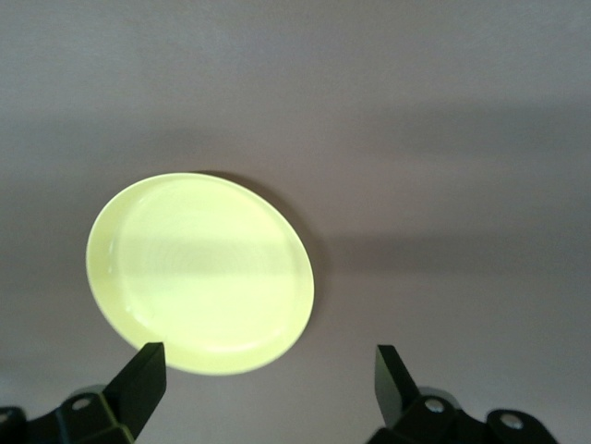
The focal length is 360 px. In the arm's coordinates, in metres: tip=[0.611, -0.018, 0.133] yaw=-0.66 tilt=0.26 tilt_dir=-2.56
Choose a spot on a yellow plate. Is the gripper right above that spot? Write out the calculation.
Yellow plate: at (198, 267)
Going straight down, the gripper lands at: (295, 246)
Gap right in the picture ≈ -0.082 m
Gap up in the picture ≈ -0.025 m
Picture right, in the arm's axes = (cos(yaw), sin(yaw)) = (cos(-0.66), sin(-0.66)) = (0.790, -0.613)
Picture up, in the arm's axes = (-sin(yaw), cos(yaw)) = (0.613, 0.790)
Move = gap right × picture right + gap up × picture up = -0.082 × (0.790, -0.613) + (-0.025) × (0.613, 0.790) = (-0.080, 0.031) m
Target = tip + move = (0.611, -0.018) + (-0.080, 0.031) = (0.531, 0.013) m
Length of the move = √((-0.080)² + 0.031²) = 0.086 m
Lined up (within 0.02 m)? 0.086 ≥ 0.02, so no
